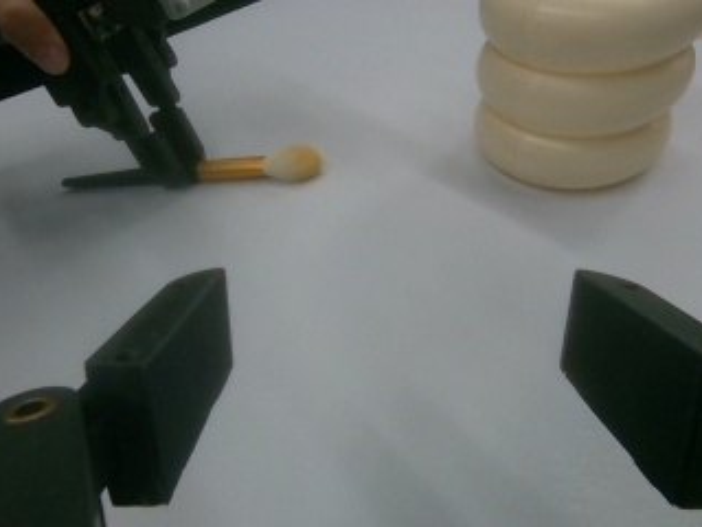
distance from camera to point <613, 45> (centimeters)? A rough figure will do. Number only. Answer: 20
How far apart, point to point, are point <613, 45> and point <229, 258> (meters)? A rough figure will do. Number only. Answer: 0.21
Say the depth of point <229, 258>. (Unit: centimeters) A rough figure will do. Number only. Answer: 26
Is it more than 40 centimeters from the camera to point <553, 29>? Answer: no
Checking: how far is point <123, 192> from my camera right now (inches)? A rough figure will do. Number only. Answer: 13
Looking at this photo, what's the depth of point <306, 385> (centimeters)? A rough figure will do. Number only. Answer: 20
